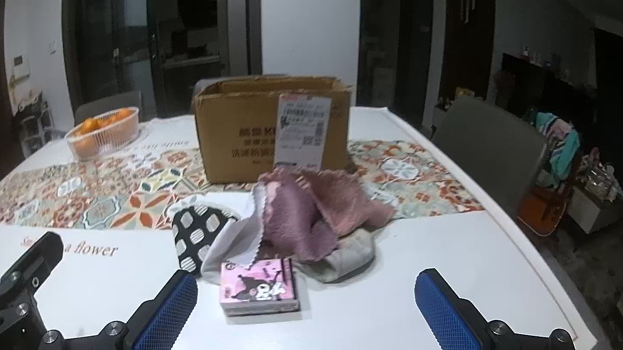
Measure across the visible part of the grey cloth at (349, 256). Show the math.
Actual span ≈ 7.8 cm
Opposite edges: (311, 278), (375, 242)
Apparent span = √((375 - 311)² + (278 - 242)²) = 73 px
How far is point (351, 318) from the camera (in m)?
0.231
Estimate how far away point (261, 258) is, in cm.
26.2
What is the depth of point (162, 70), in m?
1.507
